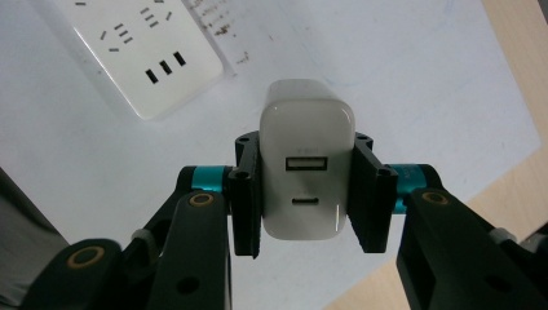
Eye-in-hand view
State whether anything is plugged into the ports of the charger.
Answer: No, both of the charger's ports are empty.
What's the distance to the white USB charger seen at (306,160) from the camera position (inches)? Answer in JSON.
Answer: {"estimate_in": 3.9}
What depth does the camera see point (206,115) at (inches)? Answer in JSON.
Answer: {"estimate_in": 10.9}
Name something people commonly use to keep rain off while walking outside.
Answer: People commonly use an umbrella to keep the rain off.
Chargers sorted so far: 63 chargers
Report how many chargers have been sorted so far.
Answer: 63 chargers have been sorted so far.
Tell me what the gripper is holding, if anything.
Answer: The gripper is holding a white charger with two ports.
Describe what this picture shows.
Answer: A black gripper with teal parts holds a white charger above a white surface, with a white power strip or outlet block lying nearby and light wood visible at the edge.
